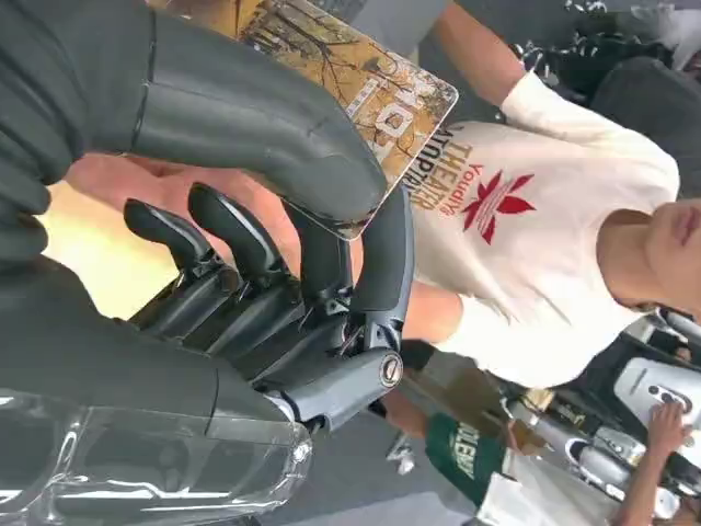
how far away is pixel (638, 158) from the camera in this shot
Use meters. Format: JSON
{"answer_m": 0.685}
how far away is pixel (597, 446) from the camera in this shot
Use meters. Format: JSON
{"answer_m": 1.510}
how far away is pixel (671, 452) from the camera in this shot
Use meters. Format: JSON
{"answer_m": 1.310}
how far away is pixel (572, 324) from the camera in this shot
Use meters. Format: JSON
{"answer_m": 0.670}
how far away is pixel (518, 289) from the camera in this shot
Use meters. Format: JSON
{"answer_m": 0.693}
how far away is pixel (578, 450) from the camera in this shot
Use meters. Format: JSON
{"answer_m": 1.517}
